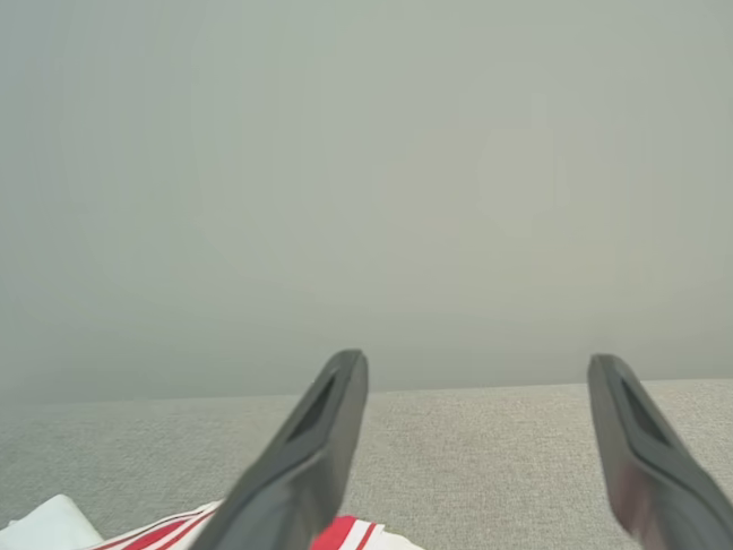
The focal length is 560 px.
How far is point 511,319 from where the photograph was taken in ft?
2.071

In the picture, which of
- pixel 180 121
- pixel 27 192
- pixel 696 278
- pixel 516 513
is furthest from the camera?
pixel 27 192

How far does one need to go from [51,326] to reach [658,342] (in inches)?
30.78

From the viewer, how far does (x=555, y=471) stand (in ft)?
1.125

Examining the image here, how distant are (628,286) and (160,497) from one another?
1.612 feet

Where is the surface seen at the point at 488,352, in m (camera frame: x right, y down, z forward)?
(0.147, 0.094, 0.653)

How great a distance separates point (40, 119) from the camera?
0.699 metres

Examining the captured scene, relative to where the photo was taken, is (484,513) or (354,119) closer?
(484,513)

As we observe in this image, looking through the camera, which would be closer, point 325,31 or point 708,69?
point 708,69

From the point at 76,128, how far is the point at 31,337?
0.311 meters

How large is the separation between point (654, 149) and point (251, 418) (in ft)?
1.506

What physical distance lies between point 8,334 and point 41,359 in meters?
0.053

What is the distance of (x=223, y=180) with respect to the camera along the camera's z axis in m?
0.666

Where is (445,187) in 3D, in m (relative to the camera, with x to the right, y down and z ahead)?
(0.086, -0.094, 0.600)

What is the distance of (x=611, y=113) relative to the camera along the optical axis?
53.1cm

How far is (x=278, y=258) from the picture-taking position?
0.682 metres

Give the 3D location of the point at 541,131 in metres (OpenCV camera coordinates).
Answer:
(0.178, -0.146, 0.555)

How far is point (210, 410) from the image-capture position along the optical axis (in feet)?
1.611

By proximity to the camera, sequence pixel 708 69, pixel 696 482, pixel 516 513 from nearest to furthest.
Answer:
1. pixel 696 482
2. pixel 516 513
3. pixel 708 69

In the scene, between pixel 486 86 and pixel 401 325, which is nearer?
pixel 486 86

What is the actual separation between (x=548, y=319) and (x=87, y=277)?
577 mm

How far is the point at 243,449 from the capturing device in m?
0.416

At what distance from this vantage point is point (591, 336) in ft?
2.011
